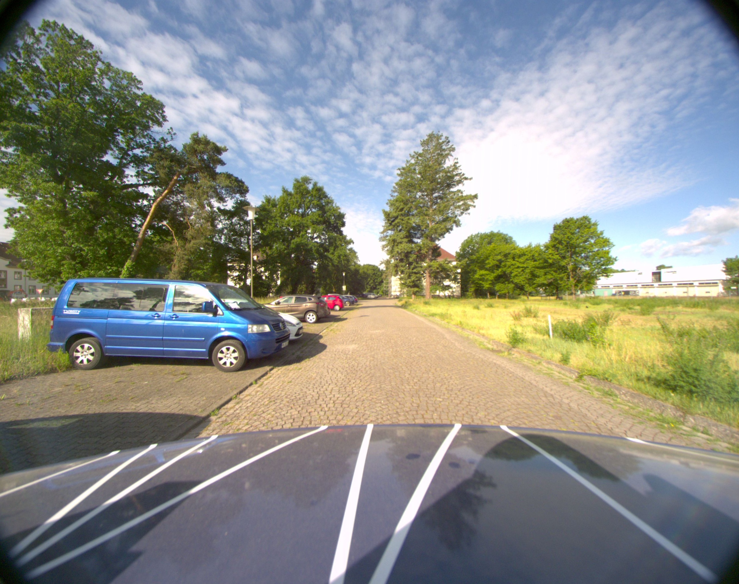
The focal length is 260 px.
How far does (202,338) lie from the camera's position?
5288 millimetres

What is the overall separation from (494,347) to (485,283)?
45.4m

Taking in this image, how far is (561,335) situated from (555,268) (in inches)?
1376

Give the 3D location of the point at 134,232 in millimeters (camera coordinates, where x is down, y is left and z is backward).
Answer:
(-7686, 29120, -32017)

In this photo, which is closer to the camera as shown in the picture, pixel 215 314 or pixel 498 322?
pixel 215 314

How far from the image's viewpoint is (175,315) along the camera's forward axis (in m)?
5.55

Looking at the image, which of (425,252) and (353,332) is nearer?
(353,332)

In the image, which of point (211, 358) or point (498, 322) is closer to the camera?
point (211, 358)

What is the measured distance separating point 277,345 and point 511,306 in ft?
86.7

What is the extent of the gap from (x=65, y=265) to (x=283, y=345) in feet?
114

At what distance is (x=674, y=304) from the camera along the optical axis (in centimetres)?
2369

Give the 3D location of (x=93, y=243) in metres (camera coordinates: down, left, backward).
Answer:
(-5.26, 28.34, -26.48)

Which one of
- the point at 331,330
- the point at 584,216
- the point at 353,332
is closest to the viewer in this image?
the point at 353,332

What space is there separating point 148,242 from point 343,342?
32.0 metres

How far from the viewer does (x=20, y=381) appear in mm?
4890

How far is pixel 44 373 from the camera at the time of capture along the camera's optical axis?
17.1 feet

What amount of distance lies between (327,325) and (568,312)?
17.7m

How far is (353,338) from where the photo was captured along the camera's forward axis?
9955 mm

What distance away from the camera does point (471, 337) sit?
998 centimetres

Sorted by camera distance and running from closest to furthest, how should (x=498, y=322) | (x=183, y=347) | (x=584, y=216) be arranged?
1. (x=183, y=347)
2. (x=498, y=322)
3. (x=584, y=216)

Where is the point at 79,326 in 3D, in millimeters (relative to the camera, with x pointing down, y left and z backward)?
(655, 6017, -5357)

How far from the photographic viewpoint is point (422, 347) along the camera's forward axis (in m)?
8.00

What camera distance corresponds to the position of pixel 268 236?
44004 millimetres
